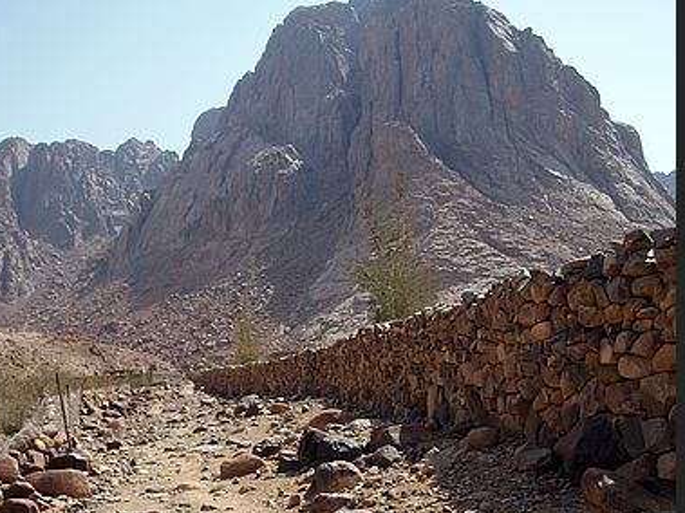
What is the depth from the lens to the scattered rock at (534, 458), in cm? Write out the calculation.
Opposite edges: (513, 460), (554, 460)
Actual size parallel to the image plane ≈ 32.3 cm
Apparent size = 554 − 513 = 41 px
Focal length ≈ 770 px
Depth = focal length × actual size ÷ apparent size = 770 × 32.3 ÷ 41 = 606.6 cm
